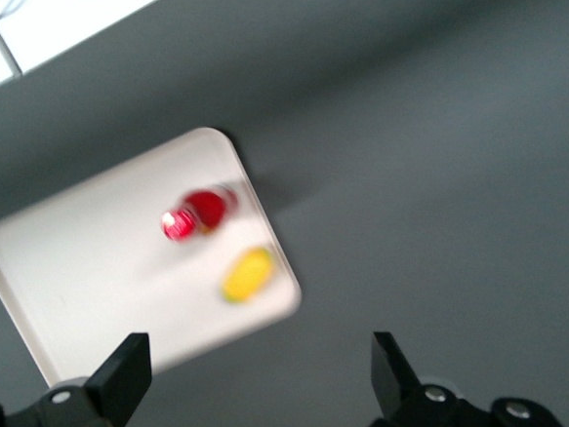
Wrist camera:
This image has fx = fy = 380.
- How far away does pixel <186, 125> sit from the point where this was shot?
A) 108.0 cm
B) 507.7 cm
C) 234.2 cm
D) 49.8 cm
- D
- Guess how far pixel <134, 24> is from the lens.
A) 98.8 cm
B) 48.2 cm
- B
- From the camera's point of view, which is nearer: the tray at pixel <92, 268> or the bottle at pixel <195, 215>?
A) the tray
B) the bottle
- B
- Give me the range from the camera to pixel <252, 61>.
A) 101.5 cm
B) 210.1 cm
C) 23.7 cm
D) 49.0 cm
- D
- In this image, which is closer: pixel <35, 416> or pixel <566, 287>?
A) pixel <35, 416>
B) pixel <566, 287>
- A
